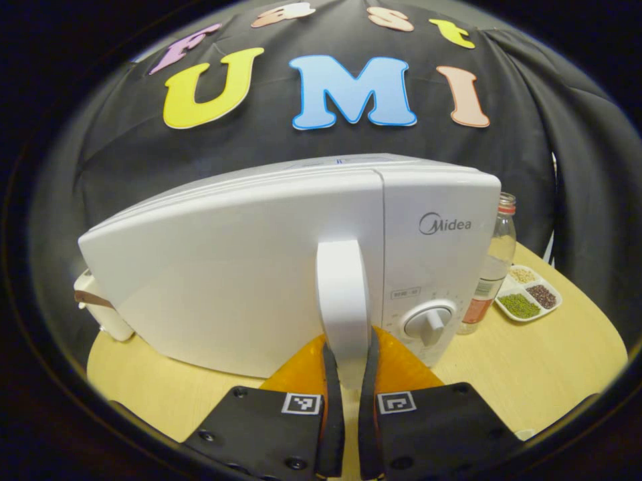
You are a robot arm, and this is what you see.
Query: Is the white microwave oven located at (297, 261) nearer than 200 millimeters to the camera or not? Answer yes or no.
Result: yes
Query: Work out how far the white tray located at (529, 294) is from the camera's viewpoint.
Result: 243 millimeters
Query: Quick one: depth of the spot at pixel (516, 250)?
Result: 402 millimeters
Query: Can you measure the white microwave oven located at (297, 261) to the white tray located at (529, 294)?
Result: 433 millimeters
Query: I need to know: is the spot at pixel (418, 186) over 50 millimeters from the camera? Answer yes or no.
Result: yes
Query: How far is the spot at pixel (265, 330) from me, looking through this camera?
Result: 147 millimeters
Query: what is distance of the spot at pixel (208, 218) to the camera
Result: 107 millimeters
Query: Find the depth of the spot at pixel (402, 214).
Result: 99 millimeters
